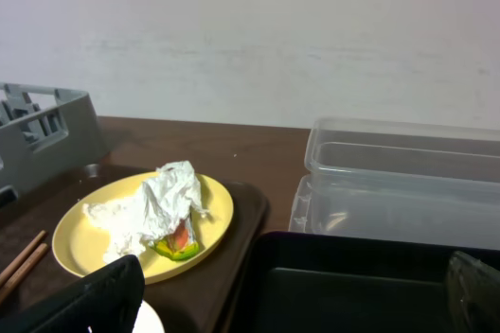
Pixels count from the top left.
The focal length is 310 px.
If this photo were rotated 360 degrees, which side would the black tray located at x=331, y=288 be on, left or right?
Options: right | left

right

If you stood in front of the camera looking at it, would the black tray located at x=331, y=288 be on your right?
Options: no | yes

no

